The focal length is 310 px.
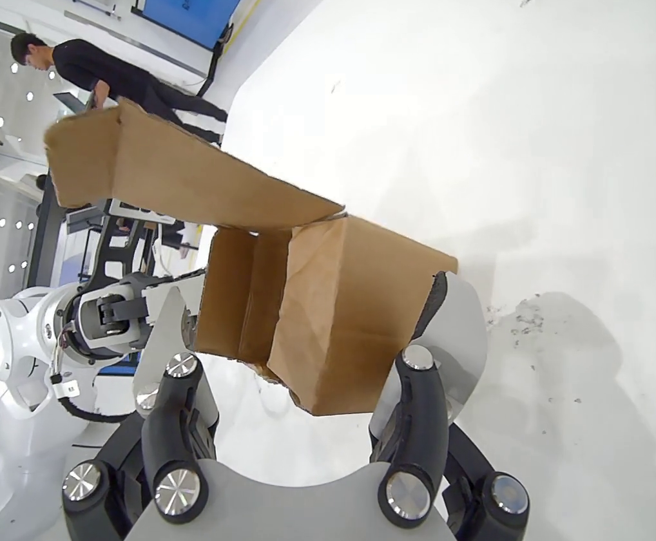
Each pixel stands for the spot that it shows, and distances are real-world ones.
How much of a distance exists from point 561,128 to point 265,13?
137.92 inches

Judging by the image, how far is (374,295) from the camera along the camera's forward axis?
5.18 inches

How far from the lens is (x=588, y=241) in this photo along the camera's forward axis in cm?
12.5

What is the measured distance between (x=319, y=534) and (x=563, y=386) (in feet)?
0.38

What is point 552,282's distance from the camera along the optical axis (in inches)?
5.22

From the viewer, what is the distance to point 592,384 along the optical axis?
11.4cm

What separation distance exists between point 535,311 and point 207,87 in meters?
4.66

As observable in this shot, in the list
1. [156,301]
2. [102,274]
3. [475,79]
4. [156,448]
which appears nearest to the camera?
[156,448]

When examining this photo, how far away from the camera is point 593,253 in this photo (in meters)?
0.12

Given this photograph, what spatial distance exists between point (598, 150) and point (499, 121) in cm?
5.3

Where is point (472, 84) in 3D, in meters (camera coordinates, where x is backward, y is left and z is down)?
(-0.183, -0.081, -0.107)

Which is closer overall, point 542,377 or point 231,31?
point 542,377

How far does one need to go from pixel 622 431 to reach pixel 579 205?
0.280 ft

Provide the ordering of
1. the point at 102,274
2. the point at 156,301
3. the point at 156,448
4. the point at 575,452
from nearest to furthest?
1. the point at 156,448
2. the point at 575,452
3. the point at 156,301
4. the point at 102,274

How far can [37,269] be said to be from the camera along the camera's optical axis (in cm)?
98.2

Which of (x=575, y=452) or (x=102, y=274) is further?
(x=102, y=274)

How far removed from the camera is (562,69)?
144mm

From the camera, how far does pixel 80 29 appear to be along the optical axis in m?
2.99

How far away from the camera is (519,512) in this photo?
0.213 feet

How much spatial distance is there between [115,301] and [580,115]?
27.9 cm

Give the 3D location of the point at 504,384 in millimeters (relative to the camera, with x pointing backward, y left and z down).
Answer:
(-139, -77, 52)

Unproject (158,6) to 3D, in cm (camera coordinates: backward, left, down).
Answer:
(-309.4, 180.1, -278.6)

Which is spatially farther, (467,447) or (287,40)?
(287,40)
